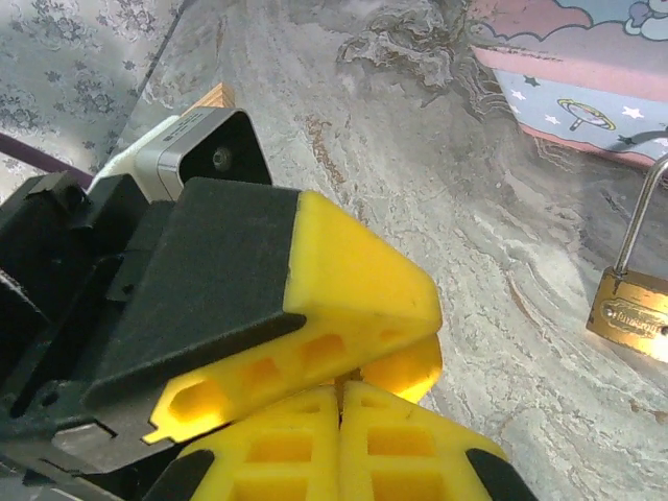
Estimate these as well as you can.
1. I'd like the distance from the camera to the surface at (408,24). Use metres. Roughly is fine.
0.27 metres
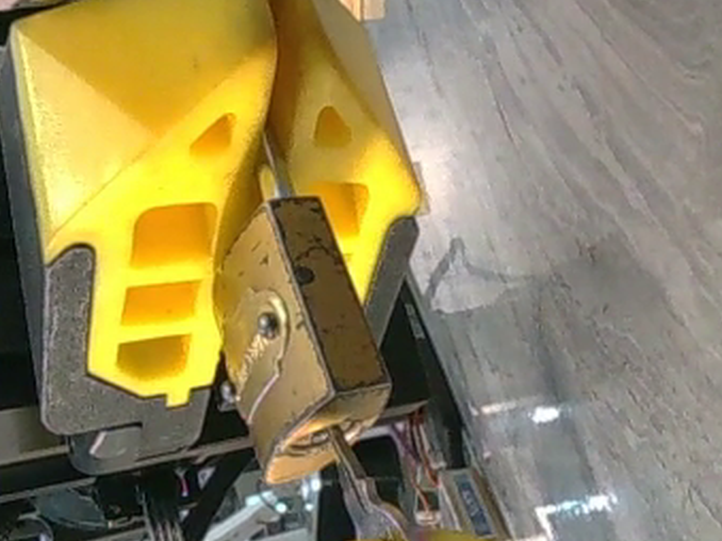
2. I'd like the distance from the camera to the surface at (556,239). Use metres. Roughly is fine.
0.20 metres
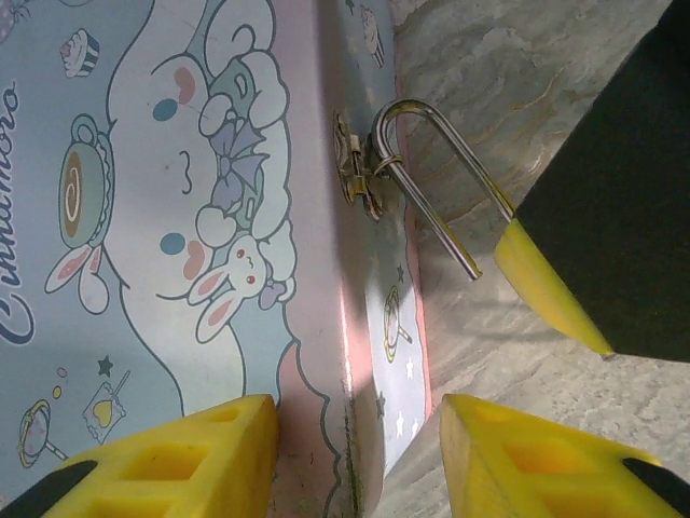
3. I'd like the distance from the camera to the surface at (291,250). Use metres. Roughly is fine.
0.09 metres
